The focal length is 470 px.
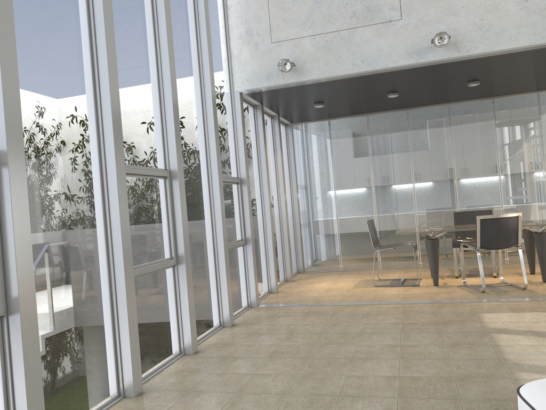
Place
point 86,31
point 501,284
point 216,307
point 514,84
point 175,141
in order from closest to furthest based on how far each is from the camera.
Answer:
1. point 86,31
2. point 175,141
3. point 216,307
4. point 501,284
5. point 514,84

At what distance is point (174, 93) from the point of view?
4.18 meters

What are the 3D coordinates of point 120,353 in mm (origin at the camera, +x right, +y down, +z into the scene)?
(-1048, 1019, 3255)

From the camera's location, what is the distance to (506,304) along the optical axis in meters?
4.98

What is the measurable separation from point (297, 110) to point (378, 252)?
2.83m

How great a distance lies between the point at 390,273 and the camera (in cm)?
766

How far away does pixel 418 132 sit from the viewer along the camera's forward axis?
7.93m

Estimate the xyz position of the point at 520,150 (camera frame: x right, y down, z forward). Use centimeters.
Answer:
(394, -86, 753)

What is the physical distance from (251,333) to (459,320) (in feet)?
6.57

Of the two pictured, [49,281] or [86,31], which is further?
[86,31]

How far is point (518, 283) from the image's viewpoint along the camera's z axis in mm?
6047

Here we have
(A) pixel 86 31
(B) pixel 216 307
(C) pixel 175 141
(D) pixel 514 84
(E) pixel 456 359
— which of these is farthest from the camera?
(D) pixel 514 84

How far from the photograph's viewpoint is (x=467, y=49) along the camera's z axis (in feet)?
16.9

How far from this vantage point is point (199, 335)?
14.8 ft

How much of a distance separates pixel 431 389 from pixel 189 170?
9.38ft

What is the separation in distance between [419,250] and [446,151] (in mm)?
1711

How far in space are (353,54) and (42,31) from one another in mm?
3598

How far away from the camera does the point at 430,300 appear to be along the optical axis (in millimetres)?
5408

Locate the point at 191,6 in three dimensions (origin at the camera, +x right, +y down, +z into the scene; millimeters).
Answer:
(-856, -2090, 4976)

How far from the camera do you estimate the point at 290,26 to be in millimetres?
5695

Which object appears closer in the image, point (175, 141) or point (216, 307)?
point (175, 141)

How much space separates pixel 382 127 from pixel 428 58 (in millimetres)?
2862
